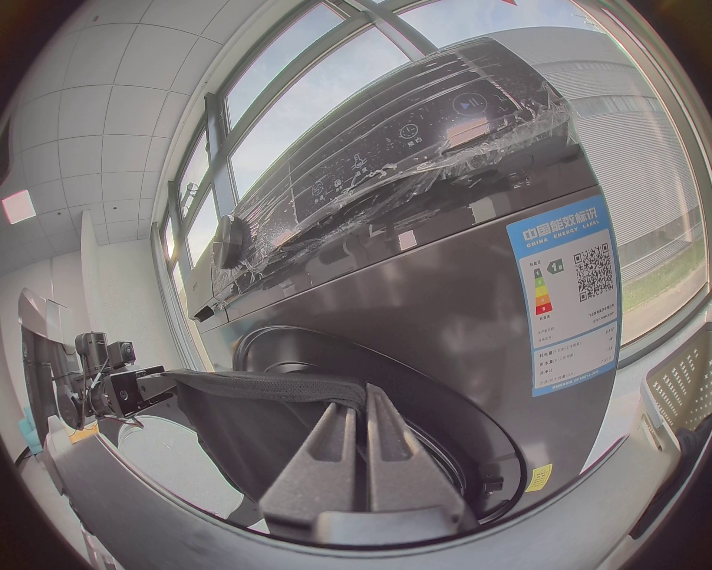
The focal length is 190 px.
What's the depth to point <408, 367>, in metres?
Answer: That's 0.127 meters.
Does point <289, 116> appear closer to the camera than point <481, 419> in this picture? True or false?
Answer: false
What's the camera's distance to point <354, 109>, in metres?
Answer: About 0.106 meters from the camera.
What's the as-the-crow-flies distance from point <354, 109> to point <315, 193>, in metres?
Answer: I'd say 0.068 meters.
What's the range from the camera to point <313, 196>, in metres?
Answer: Approximately 0.124 meters.
How far does point <315, 193> lie from the point of view of this shot, in metres?
Answer: 0.123 meters.
